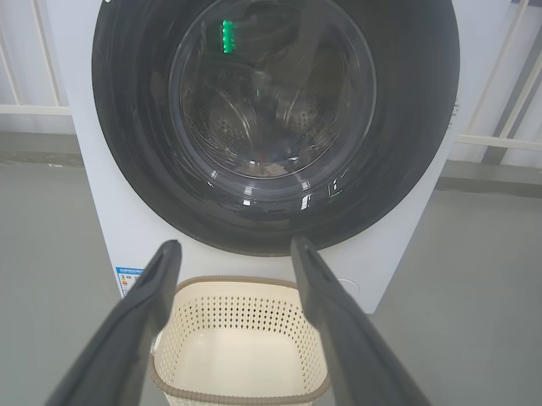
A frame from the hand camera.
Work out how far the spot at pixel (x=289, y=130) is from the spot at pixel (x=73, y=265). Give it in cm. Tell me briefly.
About 64.6 cm.
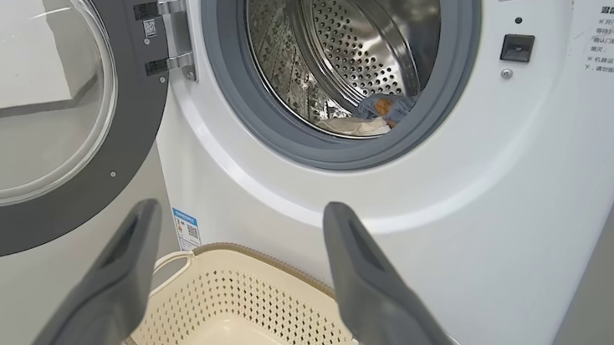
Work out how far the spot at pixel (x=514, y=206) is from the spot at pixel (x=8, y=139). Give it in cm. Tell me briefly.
About 50.8 cm.
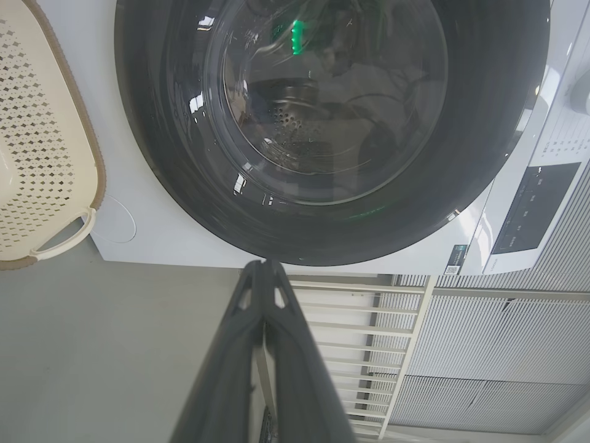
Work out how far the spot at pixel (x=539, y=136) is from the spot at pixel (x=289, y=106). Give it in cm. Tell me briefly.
About 31.3 cm.
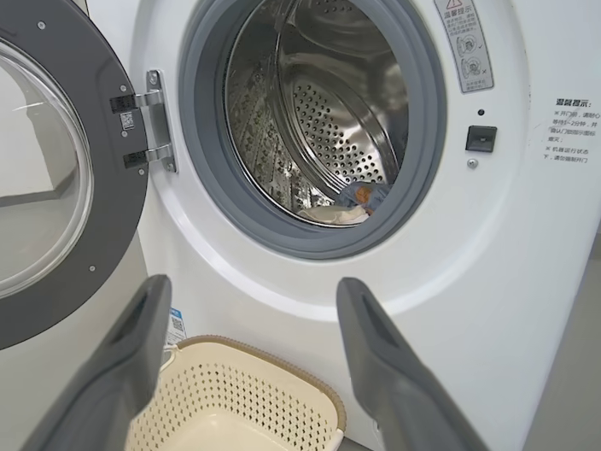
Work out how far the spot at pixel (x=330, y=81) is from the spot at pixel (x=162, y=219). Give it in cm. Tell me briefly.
About 35.9 cm.
